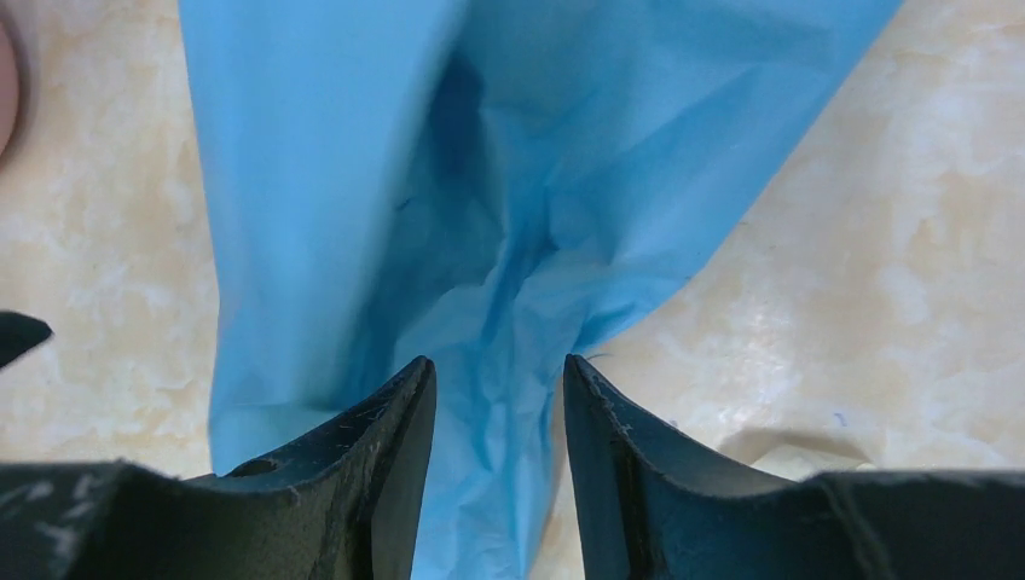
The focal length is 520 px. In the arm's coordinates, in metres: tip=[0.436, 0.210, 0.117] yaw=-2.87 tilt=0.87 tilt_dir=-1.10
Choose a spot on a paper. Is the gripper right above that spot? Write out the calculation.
Paper: pixel (508, 180)
Where the gripper would land: (541, 339)
Gap right in the picture ≈ -0.010 m
Gap up in the picture ≈ 0.062 m
Picture right, in the arm's axes = (cos(yaw), sin(yaw)) = (cos(-2.87), sin(-2.87)) = (-0.963, -0.268)
Picture up, in the arm's axes = (-sin(yaw), cos(yaw)) = (0.268, -0.963)
Move = gap right * picture right + gap up * picture up = -0.010 * (-0.963, -0.268) + 0.062 * (0.268, -0.963) = (0.026, -0.057) m
New position = tip + move = (0.436, 0.210) + (0.026, -0.057) = (0.462, 0.153) m
Length of the move = sqrt(0.026^2 + (-0.057)^2) = 0.063 m
Lined up (within 0.02 m)? 0.063 >= 0.02, so no
